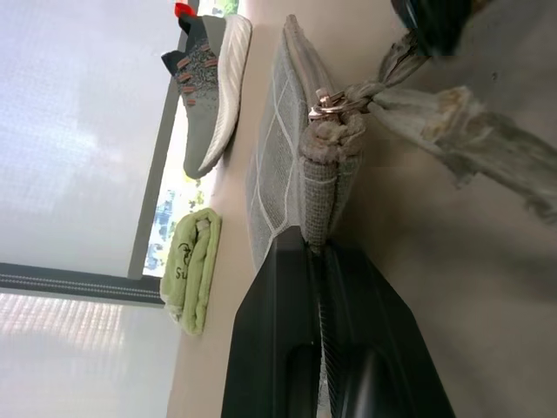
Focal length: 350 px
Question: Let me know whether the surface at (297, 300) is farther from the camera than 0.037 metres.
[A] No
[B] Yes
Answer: B

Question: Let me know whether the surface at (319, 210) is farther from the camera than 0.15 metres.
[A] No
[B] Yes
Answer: A

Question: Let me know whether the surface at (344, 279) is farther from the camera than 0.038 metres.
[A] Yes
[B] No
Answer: A

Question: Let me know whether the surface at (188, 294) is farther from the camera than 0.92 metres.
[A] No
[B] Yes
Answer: A

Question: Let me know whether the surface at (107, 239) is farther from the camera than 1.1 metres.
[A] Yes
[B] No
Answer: B

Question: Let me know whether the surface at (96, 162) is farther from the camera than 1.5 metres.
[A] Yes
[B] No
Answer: B

